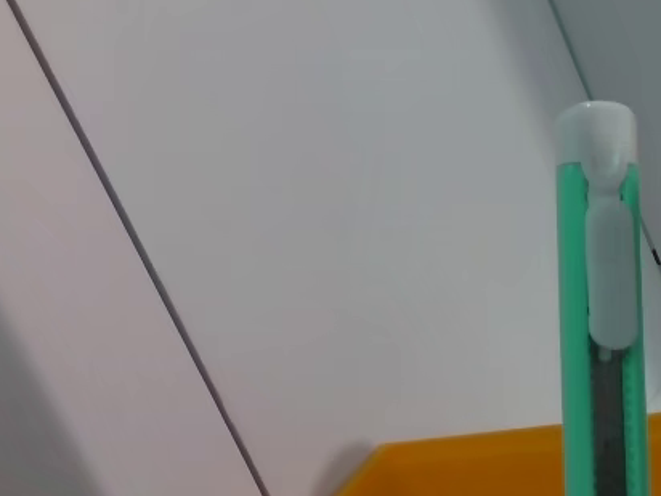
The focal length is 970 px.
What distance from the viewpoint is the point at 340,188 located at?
55.1 centimetres

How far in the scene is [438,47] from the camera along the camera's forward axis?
0.626 meters

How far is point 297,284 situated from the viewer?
520 mm

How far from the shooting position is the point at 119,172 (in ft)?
1.520

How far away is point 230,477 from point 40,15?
23.3 cm

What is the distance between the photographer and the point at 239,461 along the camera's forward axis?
0.479 meters

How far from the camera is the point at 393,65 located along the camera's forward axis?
0.596 m

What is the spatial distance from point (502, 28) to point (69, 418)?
40.6cm

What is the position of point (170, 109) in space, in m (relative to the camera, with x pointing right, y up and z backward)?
(-0.079, 0.068, -0.488)

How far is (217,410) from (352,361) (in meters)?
0.091

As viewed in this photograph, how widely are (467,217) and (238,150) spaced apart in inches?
6.91

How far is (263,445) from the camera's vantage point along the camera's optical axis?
490mm

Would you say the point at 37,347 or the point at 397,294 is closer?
the point at 37,347

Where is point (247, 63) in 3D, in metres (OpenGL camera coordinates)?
(-0.044, 0.099, -0.523)

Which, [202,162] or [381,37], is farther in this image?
[381,37]

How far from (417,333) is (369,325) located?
0.038 meters

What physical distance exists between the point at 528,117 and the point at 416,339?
0.200 metres

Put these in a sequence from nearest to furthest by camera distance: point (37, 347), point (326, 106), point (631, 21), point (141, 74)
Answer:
point (37, 347)
point (141, 74)
point (326, 106)
point (631, 21)

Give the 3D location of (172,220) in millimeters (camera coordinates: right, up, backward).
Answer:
(-76, 13, -477)

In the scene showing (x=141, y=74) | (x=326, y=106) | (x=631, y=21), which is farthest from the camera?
(x=631, y=21)

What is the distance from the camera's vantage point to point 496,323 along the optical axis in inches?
24.38

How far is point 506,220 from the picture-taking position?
2.105 ft

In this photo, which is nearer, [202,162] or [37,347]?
[37,347]
